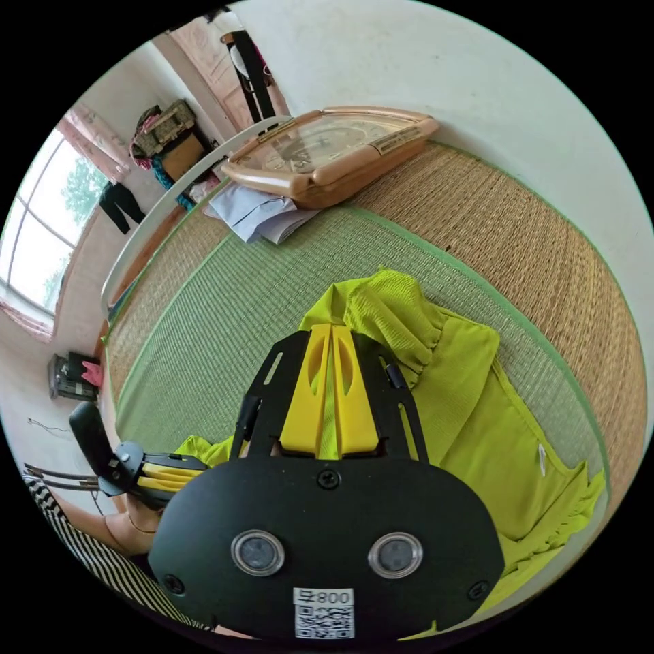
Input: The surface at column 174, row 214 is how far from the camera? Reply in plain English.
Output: I'd estimate 1806 mm.
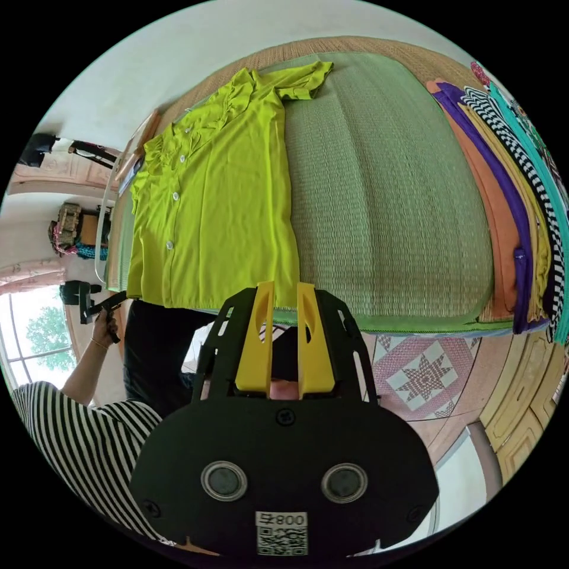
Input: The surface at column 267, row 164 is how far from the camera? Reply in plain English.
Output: I'd estimate 224 mm.
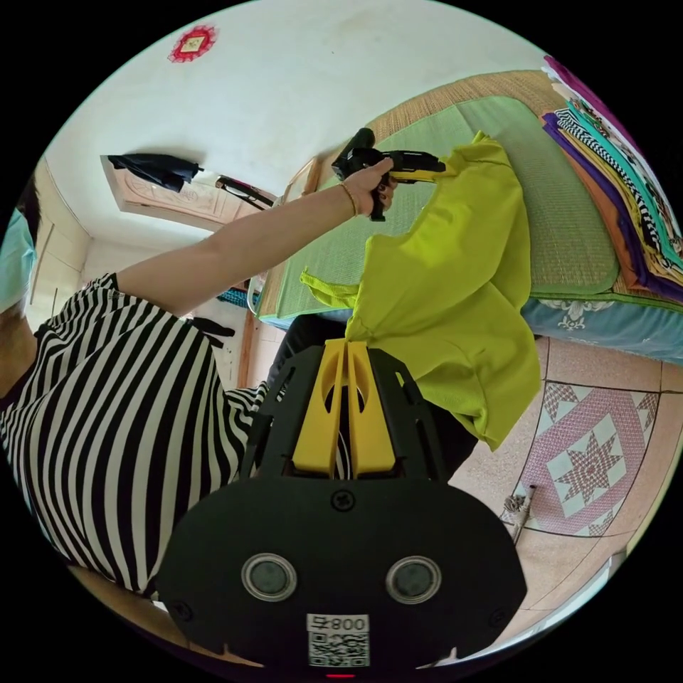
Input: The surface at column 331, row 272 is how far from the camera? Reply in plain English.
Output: I'd estimate 660 mm.
